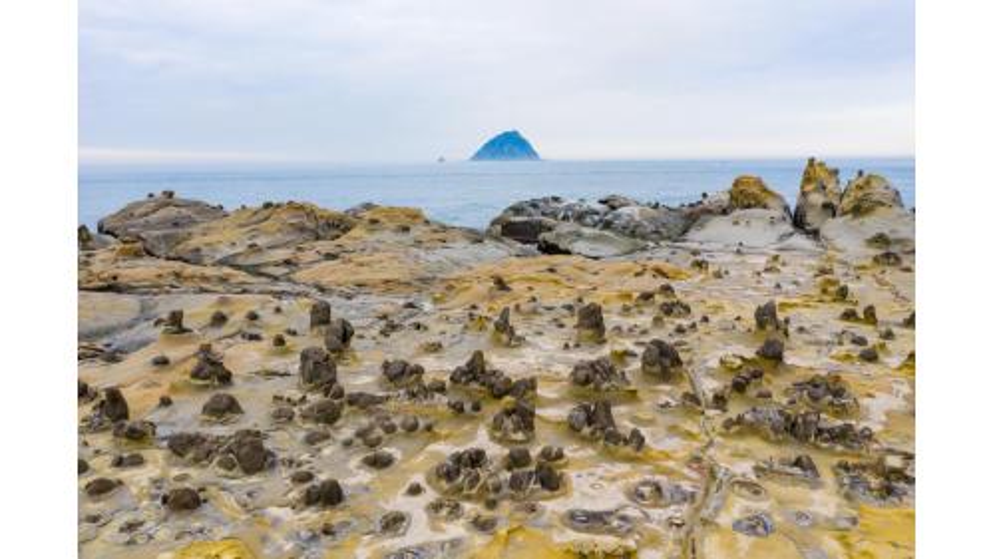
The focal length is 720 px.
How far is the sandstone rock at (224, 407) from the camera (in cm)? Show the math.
Edges: (201, 412), (239, 403)
Actual size ≈ 36.1 cm
Size in the image = √((239 − 201)² + (412 − 403)²) = 39 px
Distance from the camera = focal length × actual size / size in the image = 720 × 36.1 / 39 = 666.5 cm
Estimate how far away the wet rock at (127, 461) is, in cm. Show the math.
Edges: (111, 461), (144, 458)
Actual size ≈ 25.3 cm
Size in the image = √((144 − 111)² + (461 − 458)²) = 33 px
Distance from the camera = focal length × actual size / size in the image = 720 × 25.3 / 33 = 552.0 cm
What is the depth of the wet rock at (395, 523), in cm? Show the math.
Edges: (378, 522), (407, 522)
Actual size ≈ 19.1 cm
Size in the image = 407 − 378 = 29 px
Distance from the camera = focal length × actual size / size in the image = 720 × 19.1 / 29 = 474.2 cm
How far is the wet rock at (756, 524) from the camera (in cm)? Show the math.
Edges: (732, 524), (774, 524)
Actual size ≈ 26.7 cm
Size in the image = 774 − 732 = 42 px
Distance from the camera = focal length × actual size / size in the image = 720 × 26.7 / 42 = 457.7 cm
